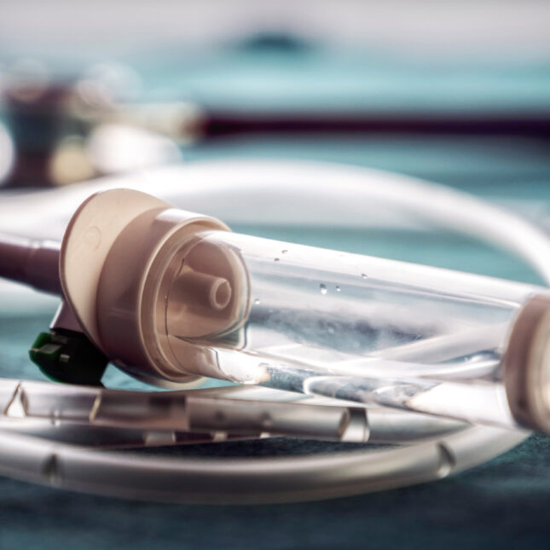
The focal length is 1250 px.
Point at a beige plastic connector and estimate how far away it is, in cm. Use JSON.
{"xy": [147, 281], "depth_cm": 14.4}
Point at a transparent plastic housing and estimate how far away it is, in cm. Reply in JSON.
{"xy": [338, 323], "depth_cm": 15.0}
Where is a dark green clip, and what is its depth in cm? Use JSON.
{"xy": [68, 357], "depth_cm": 15.0}
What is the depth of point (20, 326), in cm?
18.9
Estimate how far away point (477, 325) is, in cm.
14.4
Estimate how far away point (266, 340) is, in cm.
15.2
